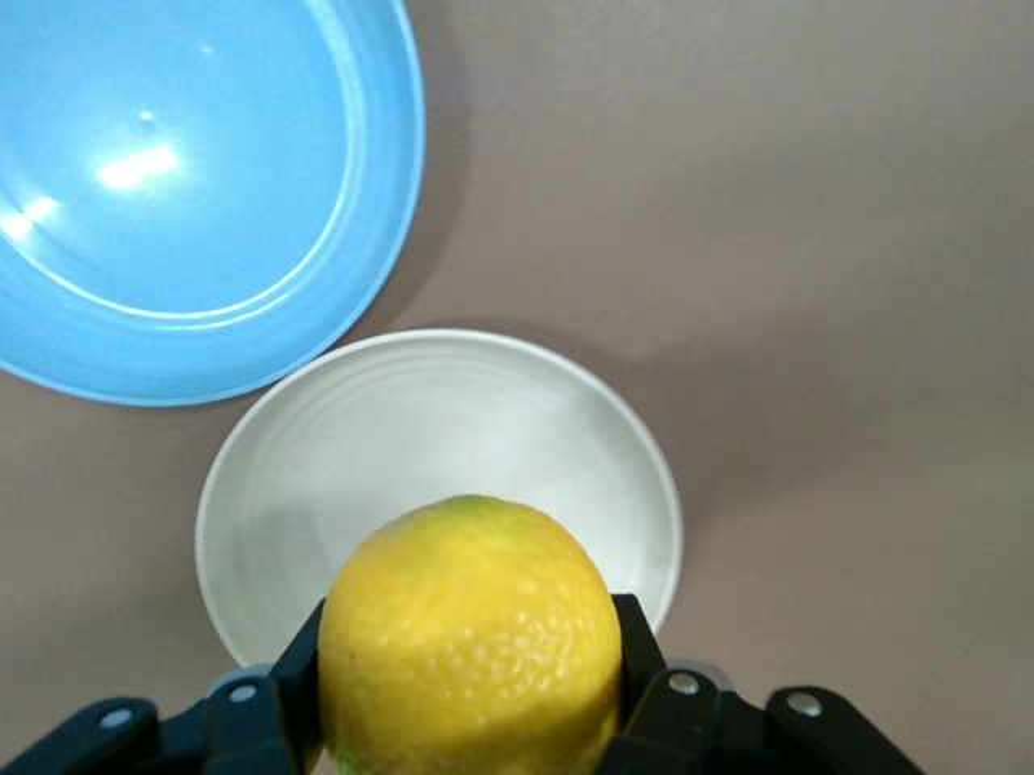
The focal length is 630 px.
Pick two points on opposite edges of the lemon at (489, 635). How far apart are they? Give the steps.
Physical span: about 6.0 cm
Edges: (319, 635), (619, 635)
Apparent span = 619 - 319 = 300 px
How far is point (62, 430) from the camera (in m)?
0.26
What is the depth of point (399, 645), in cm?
11.3
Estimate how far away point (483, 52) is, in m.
0.23
